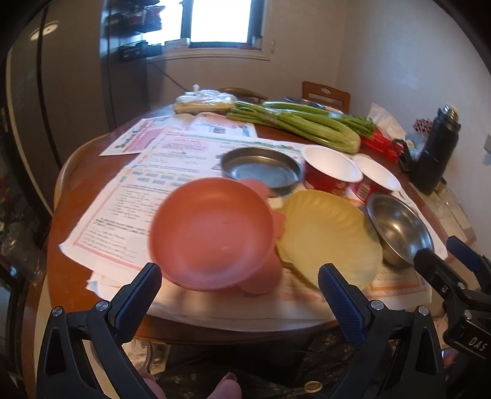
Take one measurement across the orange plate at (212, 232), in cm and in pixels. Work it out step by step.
Actual span ~ 13.2 cm
Edge pixels: (149, 237), (274, 230)
Apparent span = sqrt((274 - 149)**2 + (237 - 230)**2) = 125 px
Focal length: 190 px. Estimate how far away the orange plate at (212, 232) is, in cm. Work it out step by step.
Depth = focal length * actual span / apparent span = 190 * 13.2 / 125 = 20.1 cm
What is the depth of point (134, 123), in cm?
50.7
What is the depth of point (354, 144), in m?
0.420
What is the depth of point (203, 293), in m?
0.166
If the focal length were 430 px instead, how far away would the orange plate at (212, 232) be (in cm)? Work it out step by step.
Depth = focal length * actual span / apparent span = 430 * 13.2 / 125 = 45.4 cm
